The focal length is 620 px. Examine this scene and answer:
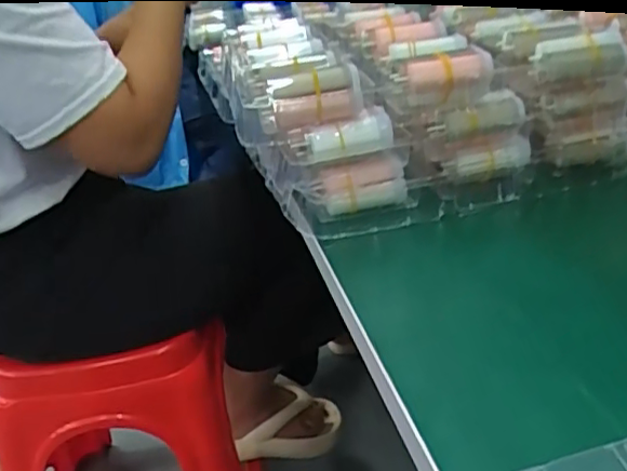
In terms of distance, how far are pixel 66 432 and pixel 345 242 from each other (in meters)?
0.50

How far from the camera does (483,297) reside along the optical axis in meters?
0.53

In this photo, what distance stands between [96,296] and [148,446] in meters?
0.53

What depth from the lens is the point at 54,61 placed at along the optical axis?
46.9 centimetres

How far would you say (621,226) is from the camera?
0.52m

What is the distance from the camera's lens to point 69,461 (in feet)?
3.58

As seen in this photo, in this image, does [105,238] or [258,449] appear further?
[258,449]

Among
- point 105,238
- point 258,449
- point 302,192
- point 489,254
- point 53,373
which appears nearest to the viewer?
point 302,192

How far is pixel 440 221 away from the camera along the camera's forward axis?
1.517 feet

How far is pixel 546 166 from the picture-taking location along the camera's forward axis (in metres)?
0.51

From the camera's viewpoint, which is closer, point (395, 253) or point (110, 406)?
point (395, 253)

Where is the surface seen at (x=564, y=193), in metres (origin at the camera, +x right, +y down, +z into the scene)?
(0.195, -0.032, 0.484)

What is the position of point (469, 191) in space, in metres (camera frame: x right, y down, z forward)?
(0.120, -0.034, 0.478)

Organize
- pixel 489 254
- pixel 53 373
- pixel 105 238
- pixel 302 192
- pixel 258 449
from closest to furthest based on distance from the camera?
pixel 302 192
pixel 489 254
pixel 105 238
pixel 53 373
pixel 258 449

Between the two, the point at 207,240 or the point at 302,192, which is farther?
the point at 207,240

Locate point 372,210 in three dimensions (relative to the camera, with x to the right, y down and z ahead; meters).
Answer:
(0.044, -0.019, 0.468)

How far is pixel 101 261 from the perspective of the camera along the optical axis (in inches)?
26.24

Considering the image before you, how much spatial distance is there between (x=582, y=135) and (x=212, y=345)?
487 mm

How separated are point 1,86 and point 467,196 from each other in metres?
0.36

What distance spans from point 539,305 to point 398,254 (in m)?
0.16

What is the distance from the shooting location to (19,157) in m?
0.57

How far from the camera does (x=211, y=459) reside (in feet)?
2.64

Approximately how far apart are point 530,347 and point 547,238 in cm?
11.9
